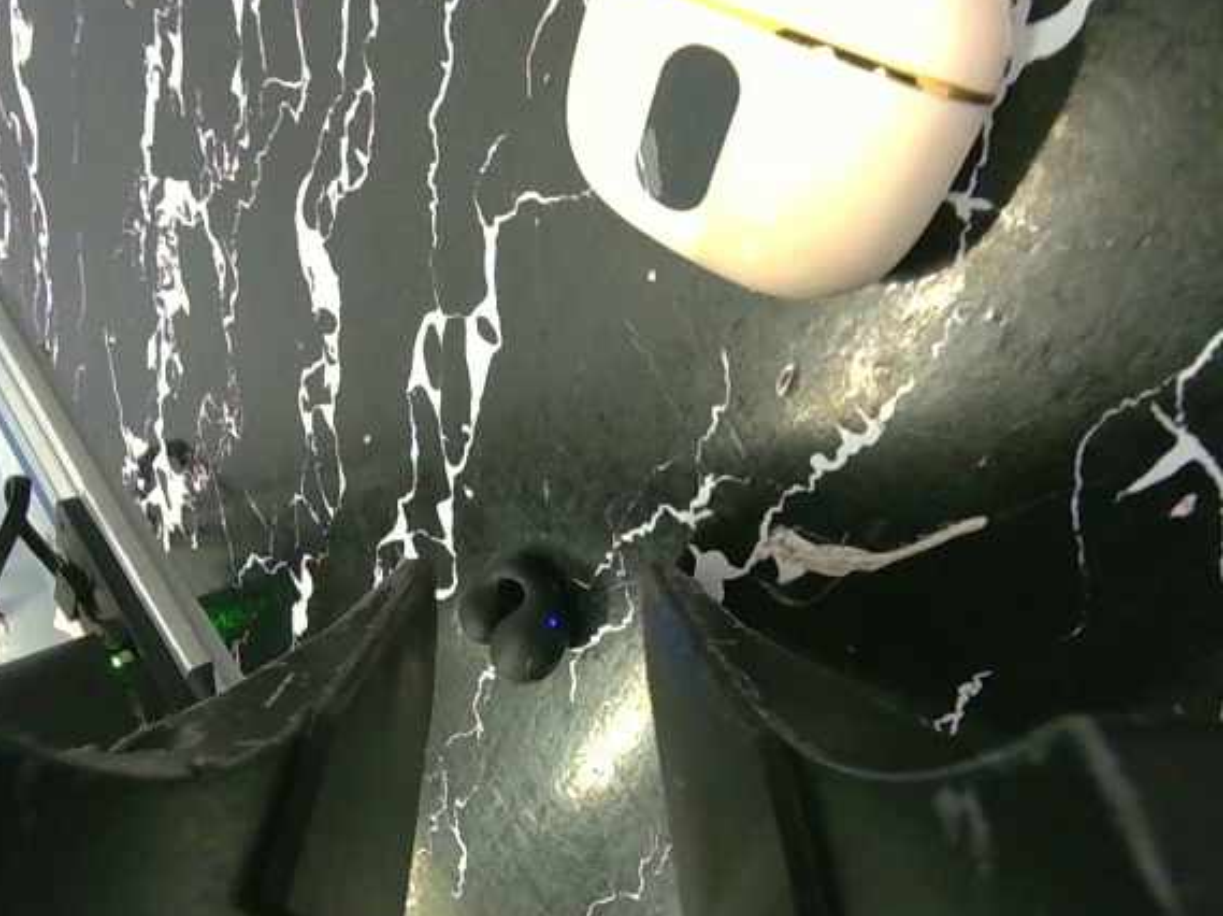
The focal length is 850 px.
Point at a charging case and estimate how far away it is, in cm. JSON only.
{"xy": [781, 99], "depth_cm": 9.1}
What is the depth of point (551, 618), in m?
0.168
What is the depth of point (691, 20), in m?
0.096
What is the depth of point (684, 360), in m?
0.138
